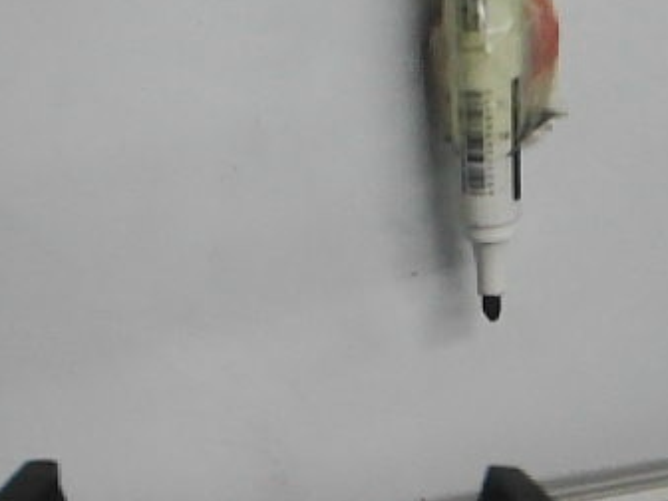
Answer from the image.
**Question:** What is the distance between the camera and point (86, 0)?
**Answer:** 22.4 centimeters

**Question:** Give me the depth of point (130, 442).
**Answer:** 26.2 centimeters

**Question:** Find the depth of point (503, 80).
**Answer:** 21.8 centimeters

